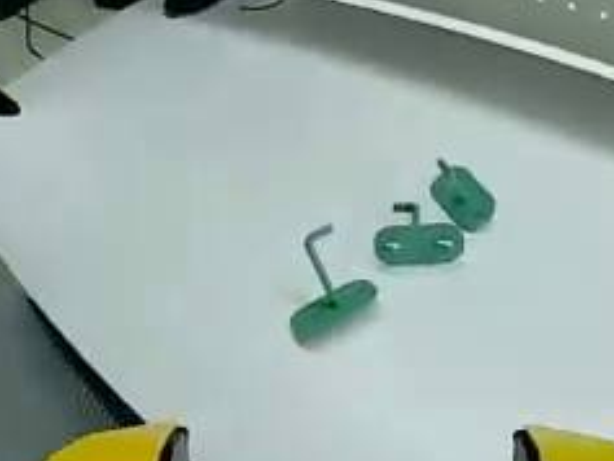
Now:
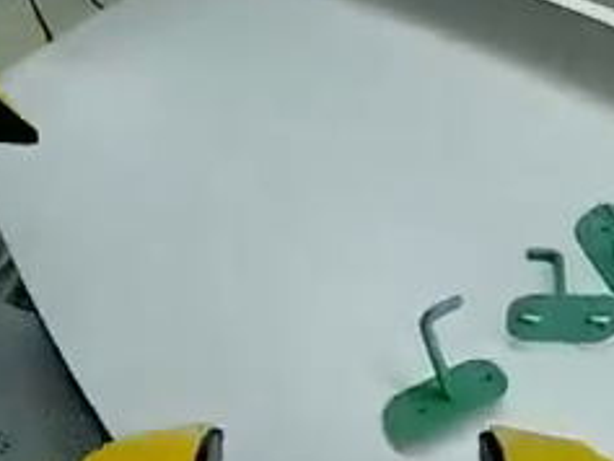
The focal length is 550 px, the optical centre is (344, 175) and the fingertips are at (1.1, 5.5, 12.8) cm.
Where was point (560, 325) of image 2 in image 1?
[415, 249]
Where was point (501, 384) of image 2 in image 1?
[372, 293]
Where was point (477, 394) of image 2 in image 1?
[356, 302]
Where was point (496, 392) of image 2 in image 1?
[368, 298]
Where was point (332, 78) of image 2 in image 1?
[243, 98]
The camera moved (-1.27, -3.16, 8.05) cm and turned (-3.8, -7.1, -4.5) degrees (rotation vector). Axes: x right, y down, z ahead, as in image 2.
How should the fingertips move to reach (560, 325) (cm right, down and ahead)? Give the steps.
Same point in image 1: (415, 249)
Lens distortion: too large to triangulate
Estimated depth ≈ 18.4 cm
Right of the camera ≈ 7.9 cm
Down from the camera ≈ 5.4 cm
Offset = (right, down, depth) - fingertips = (7.9, 5.4, 18.4) - (1.1, 5.5, 12.8) = (6.8, -0.1, 5.6) cm
Would the fingertips close on that exact spot? no
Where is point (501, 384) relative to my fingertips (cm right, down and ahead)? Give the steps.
Same point in image 1: (372, 293)
Lens distortion: too large to triangulate
Estimated depth ≈ 17.6 cm
Right of the camera ≈ 5.5 cm
Down from the camera ≈ 7.3 cm
Offset = (right, down, depth) - fingertips = (5.5, 7.3, 17.6) - (1.1, 5.5, 12.8) = (4.4, 1.8, 4.8) cm
Would the fingertips close on that exact spot? no
